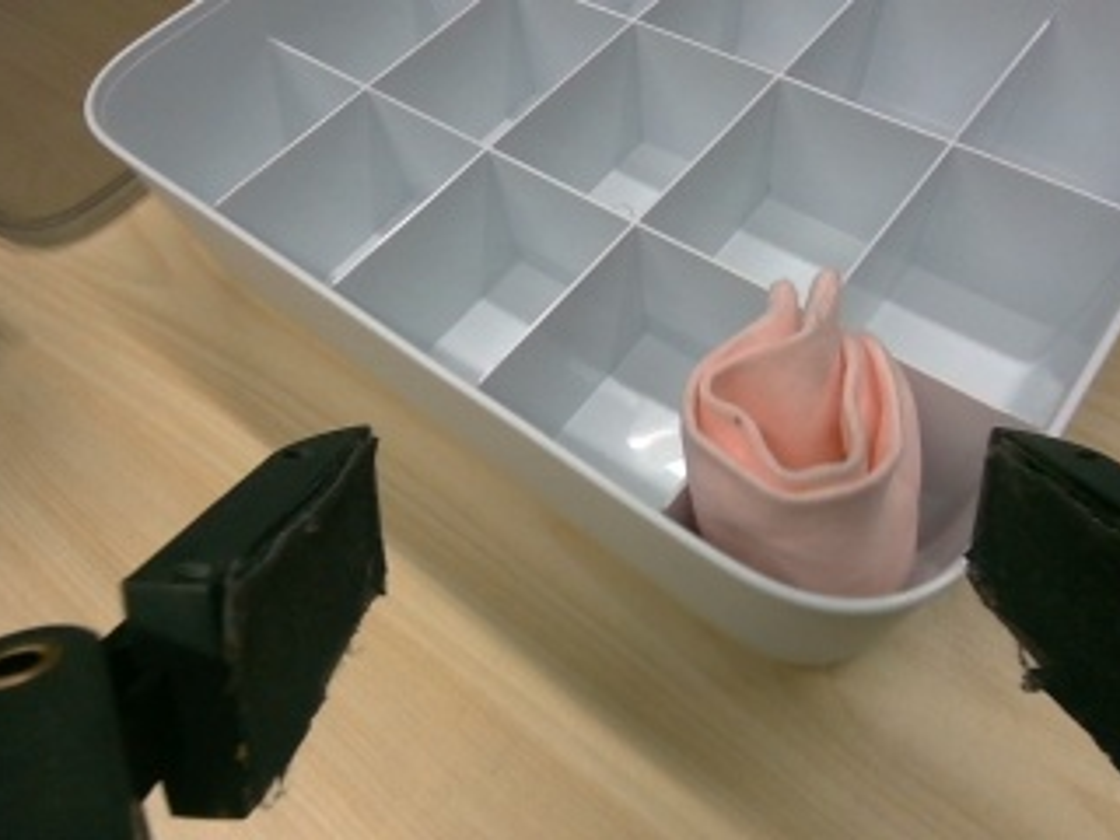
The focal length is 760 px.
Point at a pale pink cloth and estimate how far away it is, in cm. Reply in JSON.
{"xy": [799, 411], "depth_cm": 16.5}
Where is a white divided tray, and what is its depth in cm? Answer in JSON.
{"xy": [523, 183], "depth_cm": 24.9}
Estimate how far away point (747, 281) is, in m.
0.210
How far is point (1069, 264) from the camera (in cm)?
23.1
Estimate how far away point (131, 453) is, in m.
0.271
